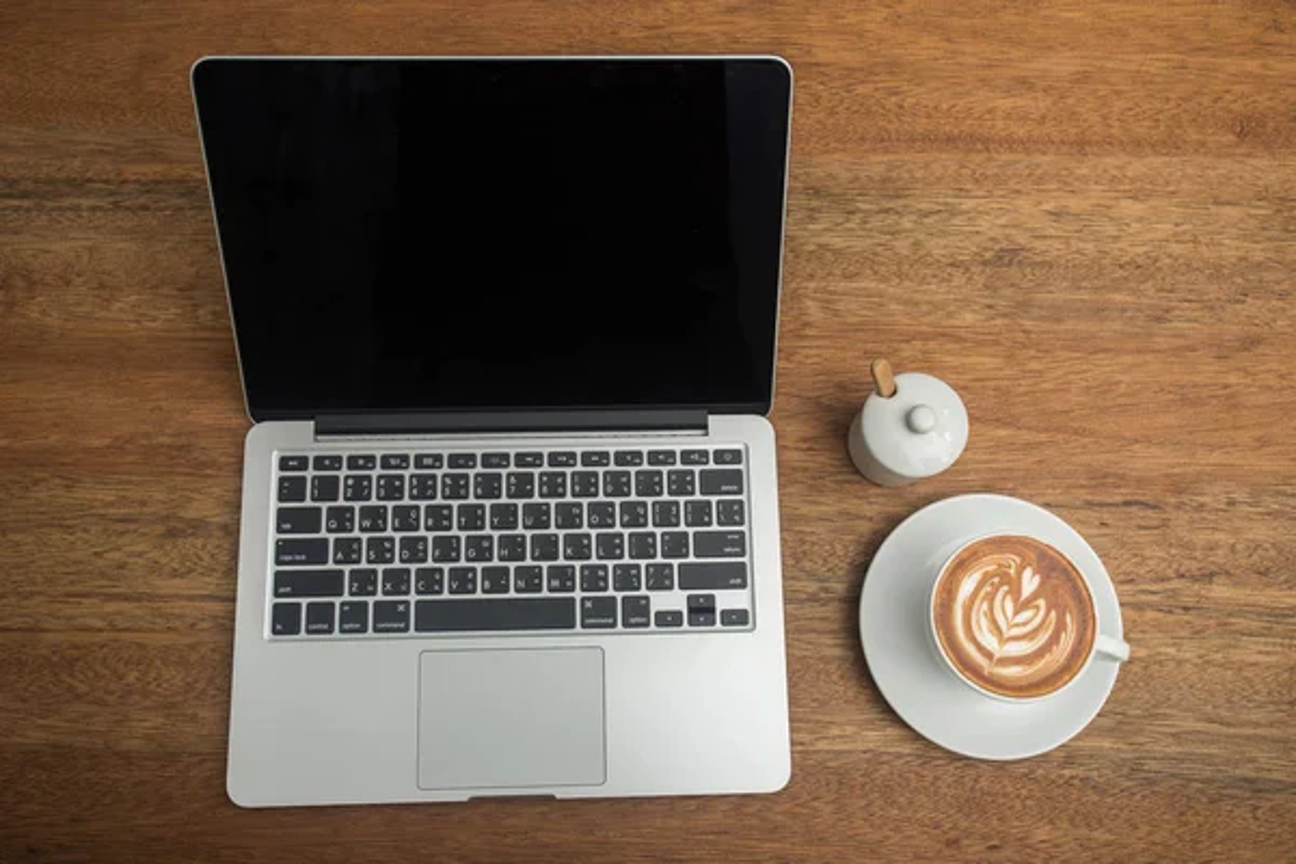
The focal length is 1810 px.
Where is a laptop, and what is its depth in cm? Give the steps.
Position in the image: (504, 426)
Edge pixels: (491, 63), (517, 795)
Apparent size = √((517 − 491)² + (795 − 63)²) = 732 px
Actual size ≈ 41.2 cm
Depth = focal length × actual size ÷ apparent size = 1810 × 41.2 ÷ 732 = 101.9 cm
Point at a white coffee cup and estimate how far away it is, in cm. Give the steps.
Position in the image: (1096, 649)
Edge pixels: (927, 601), (1128, 653)
Apparent size = √((1128 − 927)² + (653 − 601)²) = 208 px
Actual size ≈ 11.1 cm
Depth = focal length × actual size ÷ apparent size = 1810 × 11.1 ÷ 208 = 96.6 cm
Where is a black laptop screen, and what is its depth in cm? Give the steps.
Position in the image: (500, 232)
Edge pixels: (219, 223), (780, 240)
Apparent size = √((780 − 219)² + (240 − 223)²) = 561 px
Actual size ≈ 31.3 cm
Depth = focal length × actual size ÷ apparent size = 1810 × 31.3 ÷ 561 = 101.0 cm
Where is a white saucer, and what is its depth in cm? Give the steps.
Position in the image: (925, 668)
Edge pixels: (914, 515), (1031, 754)
Apparent size = √((1031 − 914)² + (754 − 515)²) = 266 px
Actual size ≈ 15.0 cm
Depth = focal length × actual size ÷ apparent size = 1810 × 15.0 ÷ 266 = 102.1 cm
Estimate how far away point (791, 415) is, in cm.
107.2
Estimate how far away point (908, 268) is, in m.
1.098
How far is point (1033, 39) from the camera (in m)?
1.131
